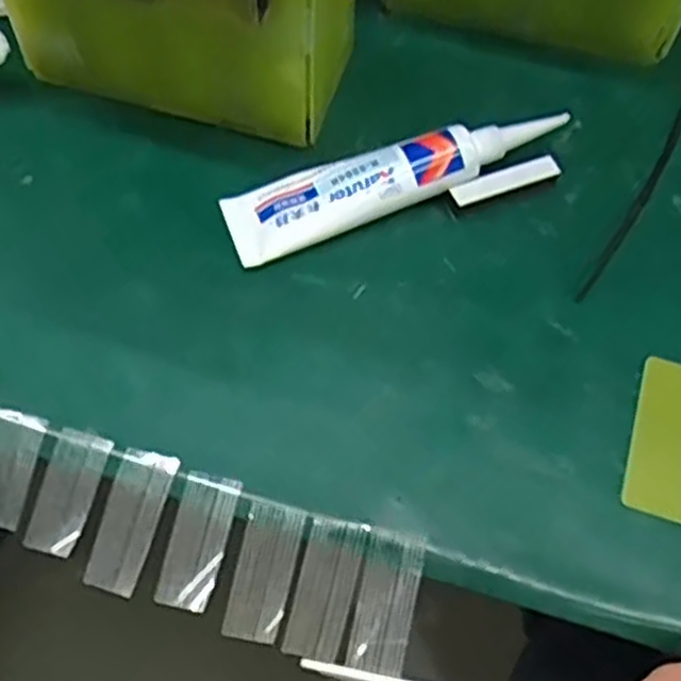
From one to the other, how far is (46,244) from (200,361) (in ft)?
0.287

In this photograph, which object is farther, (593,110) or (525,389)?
(593,110)

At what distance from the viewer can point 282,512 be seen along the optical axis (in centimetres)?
29.5

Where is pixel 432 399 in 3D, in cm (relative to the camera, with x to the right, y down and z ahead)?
(3.6, 2.3, 31.8)

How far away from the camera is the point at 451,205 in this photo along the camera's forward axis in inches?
14.05

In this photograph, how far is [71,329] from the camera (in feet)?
1.072

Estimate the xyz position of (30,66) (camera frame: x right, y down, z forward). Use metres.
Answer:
(-0.143, -0.126, 0.382)

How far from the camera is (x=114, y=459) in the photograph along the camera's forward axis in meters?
0.301

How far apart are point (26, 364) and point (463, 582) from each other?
0.610ft

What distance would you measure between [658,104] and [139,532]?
0.299 meters

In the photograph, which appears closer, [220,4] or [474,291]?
[220,4]

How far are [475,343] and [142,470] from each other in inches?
5.50

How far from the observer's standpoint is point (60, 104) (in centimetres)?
37.9

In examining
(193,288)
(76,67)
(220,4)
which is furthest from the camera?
(76,67)

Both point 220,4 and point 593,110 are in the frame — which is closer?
point 220,4

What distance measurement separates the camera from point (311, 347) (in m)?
0.327

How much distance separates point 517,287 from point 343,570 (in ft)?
0.457

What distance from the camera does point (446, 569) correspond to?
0.294m

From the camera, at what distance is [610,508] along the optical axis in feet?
0.998

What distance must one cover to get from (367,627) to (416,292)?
13.6cm

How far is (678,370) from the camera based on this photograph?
1.077ft

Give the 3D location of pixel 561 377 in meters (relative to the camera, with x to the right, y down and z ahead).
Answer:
(0.088, 0.015, 0.325)

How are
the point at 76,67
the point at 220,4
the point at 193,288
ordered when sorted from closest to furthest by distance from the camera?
1. the point at 220,4
2. the point at 193,288
3. the point at 76,67
